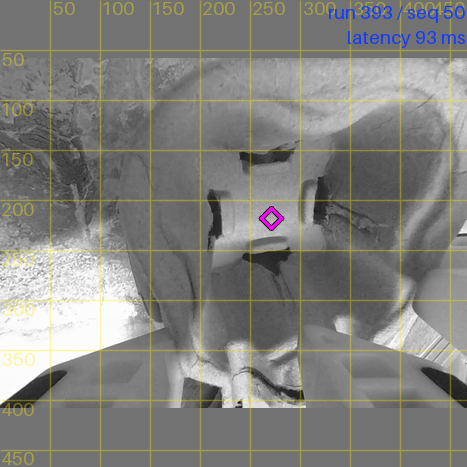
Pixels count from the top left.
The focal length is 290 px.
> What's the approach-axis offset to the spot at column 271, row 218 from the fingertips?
60 mm
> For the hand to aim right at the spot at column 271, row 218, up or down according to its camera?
Up
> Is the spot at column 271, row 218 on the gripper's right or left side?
Right
